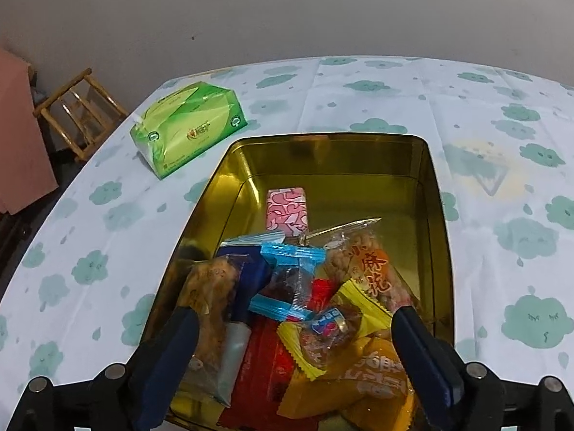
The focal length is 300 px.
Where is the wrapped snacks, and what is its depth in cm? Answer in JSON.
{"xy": [297, 289], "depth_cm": 18.1}
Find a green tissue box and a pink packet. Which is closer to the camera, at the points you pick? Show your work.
Green tissue box: at (188, 127), depth ~ 32.5 cm
Pink packet: at (287, 209), depth ~ 23.3 cm
Comparison: 23.3 < 32.5
Closer: pink packet
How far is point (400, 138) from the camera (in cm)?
23.3
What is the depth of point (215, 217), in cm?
24.2
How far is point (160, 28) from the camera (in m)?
1.039
